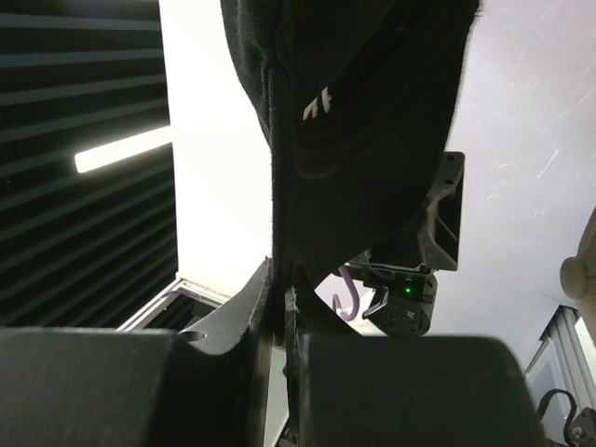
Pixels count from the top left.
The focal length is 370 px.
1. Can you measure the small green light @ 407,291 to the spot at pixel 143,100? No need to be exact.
roughly 2.3 m
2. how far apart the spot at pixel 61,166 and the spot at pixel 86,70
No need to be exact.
roughly 0.5 m
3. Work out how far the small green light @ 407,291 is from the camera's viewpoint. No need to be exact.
roughly 0.4 m
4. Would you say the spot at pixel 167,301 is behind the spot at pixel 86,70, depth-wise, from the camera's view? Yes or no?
no
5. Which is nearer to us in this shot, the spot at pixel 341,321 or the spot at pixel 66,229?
the spot at pixel 341,321
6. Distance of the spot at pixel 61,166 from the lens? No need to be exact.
roughly 1.9 m
